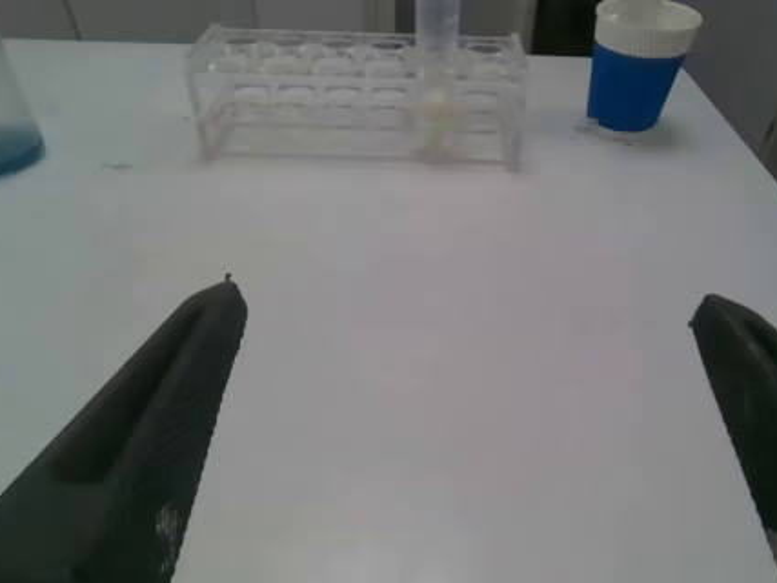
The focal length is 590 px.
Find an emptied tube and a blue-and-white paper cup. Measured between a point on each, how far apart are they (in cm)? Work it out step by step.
Emptied tube: at (443, 110), depth ≈ 42.2 cm
Blue-and-white paper cup: at (645, 35), depth ≈ 42.4 cm
Gap across the image ≈ 15.7 cm
Depth gap = 42.4 - 42.2 = 0.2 cm
Straight-line distance = √(gap across the image² + depth gap²) = √(15.7² + 0.2²) = 15.7 cm
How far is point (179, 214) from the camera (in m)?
0.393
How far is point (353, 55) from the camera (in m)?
0.444
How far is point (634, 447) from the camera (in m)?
0.269
